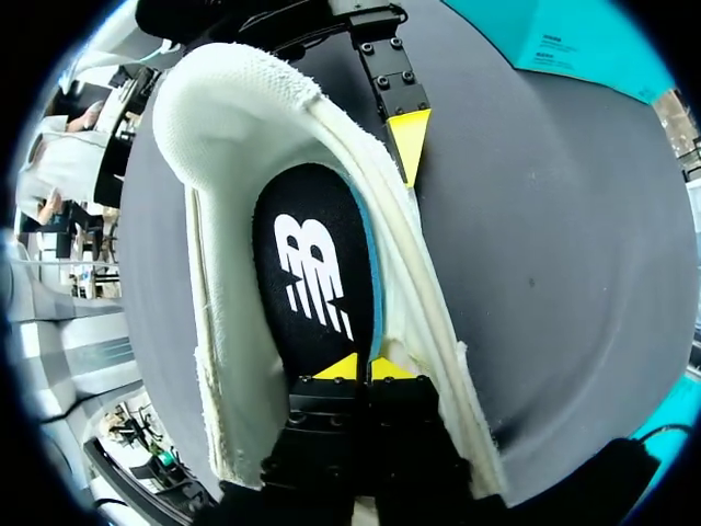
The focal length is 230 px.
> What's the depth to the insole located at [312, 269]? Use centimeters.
10.9 cm
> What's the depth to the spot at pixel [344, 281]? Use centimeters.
10.7 cm
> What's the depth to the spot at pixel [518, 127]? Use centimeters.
10.8 cm
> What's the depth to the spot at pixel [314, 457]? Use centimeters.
5.1 cm
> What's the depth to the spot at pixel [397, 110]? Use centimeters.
8.0 cm
